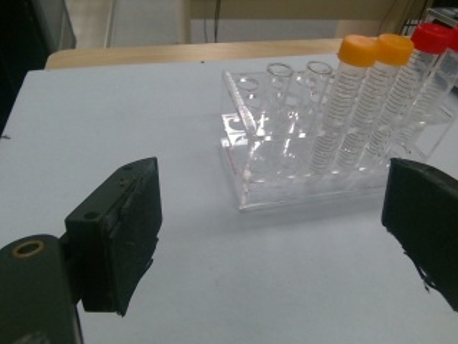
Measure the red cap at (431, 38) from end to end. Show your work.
Actual span ≈ 2.0 cm
Edge pixels: (414, 32), (448, 44)
Span in the image = √((448 − 414)² + (44 − 32)²) = 36 px
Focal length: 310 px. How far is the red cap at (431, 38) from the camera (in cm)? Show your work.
Depth = focal length × actual span / span in the image = 310 × 2.0 / 36 = 17.2 cm
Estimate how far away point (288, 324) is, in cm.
17.8
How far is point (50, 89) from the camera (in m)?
0.330
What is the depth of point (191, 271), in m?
0.196
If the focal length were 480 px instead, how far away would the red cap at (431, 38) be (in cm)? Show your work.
Depth = focal length × actual span / span in the image = 480 × 2.0 / 36 = 26.7 cm
